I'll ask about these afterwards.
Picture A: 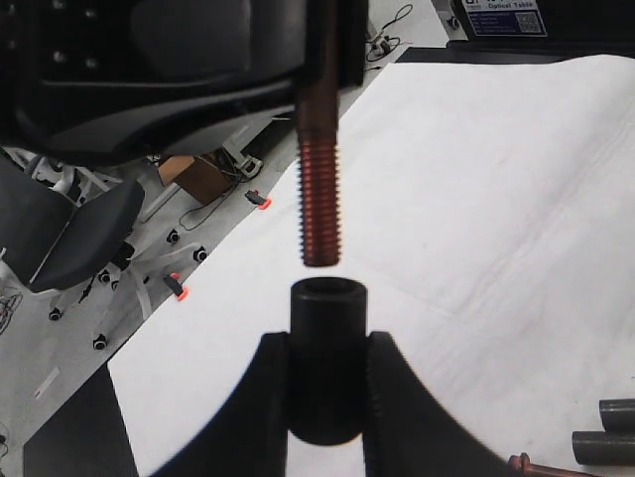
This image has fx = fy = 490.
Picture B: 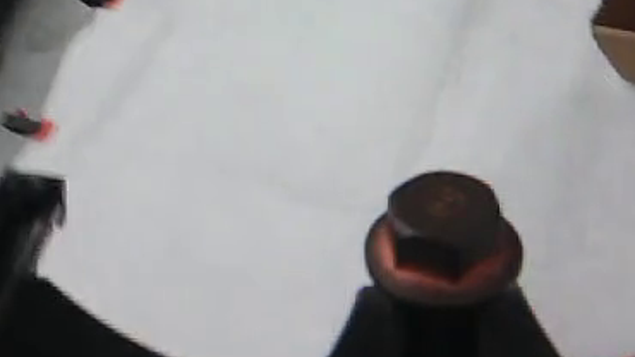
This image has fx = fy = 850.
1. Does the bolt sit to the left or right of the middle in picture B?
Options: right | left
right
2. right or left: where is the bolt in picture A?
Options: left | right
right
